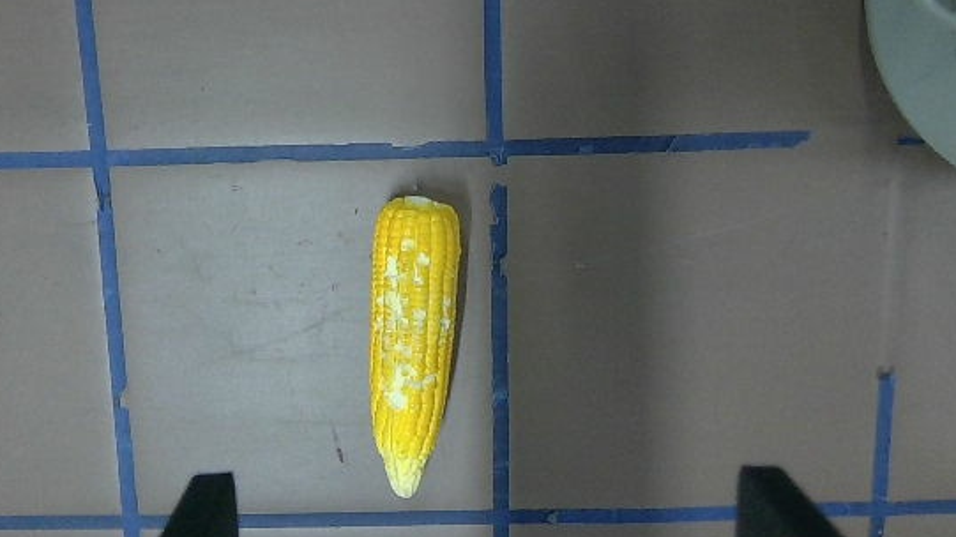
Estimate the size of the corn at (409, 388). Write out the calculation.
Real size ~ 17.5 cm
Edges: (404, 497), (419, 197)
Size in pixels = sqrt((419 - 404)**2 + (497 - 197)**2) = 300 px
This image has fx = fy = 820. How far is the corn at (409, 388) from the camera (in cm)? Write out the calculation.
Distance from the camera = focal length * real size / size in pixels = 820 * 17.5 / 300 = 47.8 cm
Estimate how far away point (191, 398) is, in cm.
50.8
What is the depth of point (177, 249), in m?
0.493
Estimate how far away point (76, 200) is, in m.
0.489
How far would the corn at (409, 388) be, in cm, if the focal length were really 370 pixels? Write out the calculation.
Distance from the camera = focal length * real size / size in pixels = 370 * 17.5 / 300 = 21.6 cm
